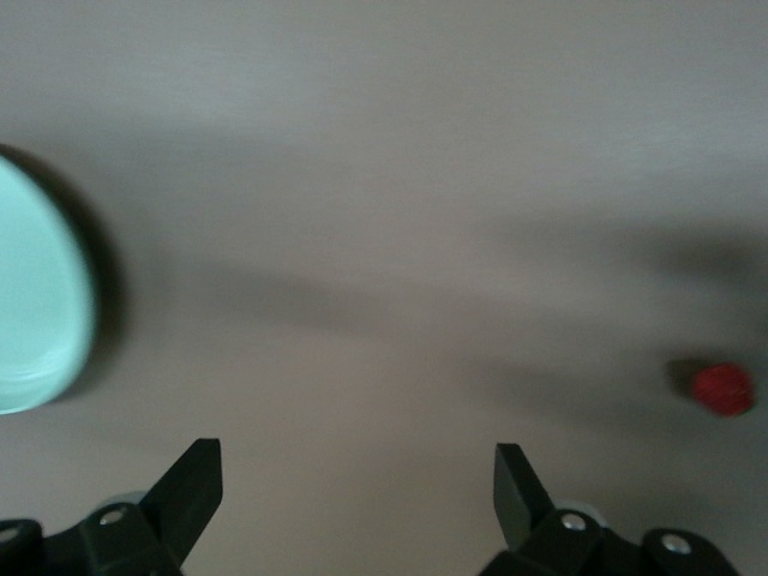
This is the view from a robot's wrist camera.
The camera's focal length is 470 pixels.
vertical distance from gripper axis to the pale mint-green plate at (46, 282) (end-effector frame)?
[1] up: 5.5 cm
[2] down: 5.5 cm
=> [1]
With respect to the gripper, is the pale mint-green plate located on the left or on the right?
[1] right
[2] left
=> [2]
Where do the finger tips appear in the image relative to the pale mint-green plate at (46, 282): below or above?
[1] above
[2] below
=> [2]
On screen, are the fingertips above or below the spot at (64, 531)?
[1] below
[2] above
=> [2]
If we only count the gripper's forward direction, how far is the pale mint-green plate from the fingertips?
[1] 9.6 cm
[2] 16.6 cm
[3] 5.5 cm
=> [2]
